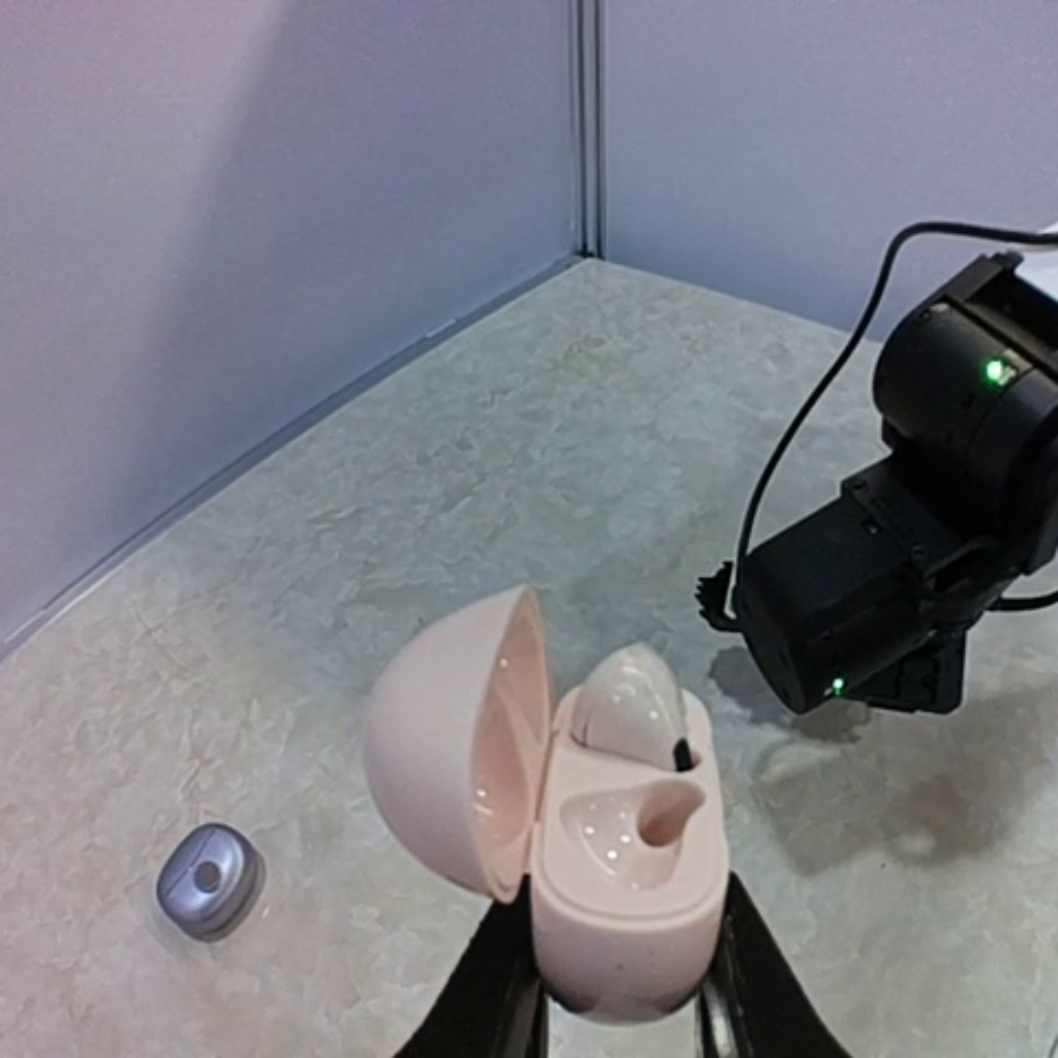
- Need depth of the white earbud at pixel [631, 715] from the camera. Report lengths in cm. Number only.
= 8.6
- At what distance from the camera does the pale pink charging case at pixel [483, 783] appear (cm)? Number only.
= 7.1
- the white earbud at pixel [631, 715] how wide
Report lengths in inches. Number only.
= 0.5
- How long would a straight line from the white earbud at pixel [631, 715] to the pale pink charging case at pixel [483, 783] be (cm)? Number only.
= 2.1
